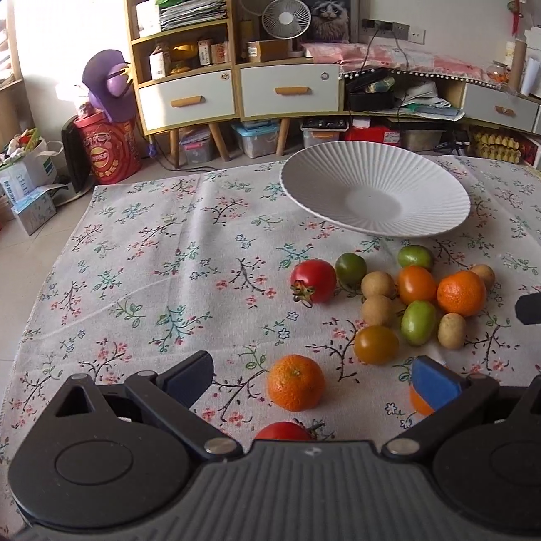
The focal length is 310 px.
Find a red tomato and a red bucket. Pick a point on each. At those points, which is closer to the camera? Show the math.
Red tomato: at (313, 276), depth: about 24.0 cm
Red bucket: at (110, 145), depth: about 99.6 cm
Depths: 24.0 < 99.6
Answer: red tomato
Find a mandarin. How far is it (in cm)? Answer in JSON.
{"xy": [462, 291], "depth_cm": 22.0}
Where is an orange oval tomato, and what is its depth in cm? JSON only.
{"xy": [418, 284], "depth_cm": 23.8}
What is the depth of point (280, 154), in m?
1.19
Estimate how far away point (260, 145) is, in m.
1.16
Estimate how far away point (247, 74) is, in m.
0.90
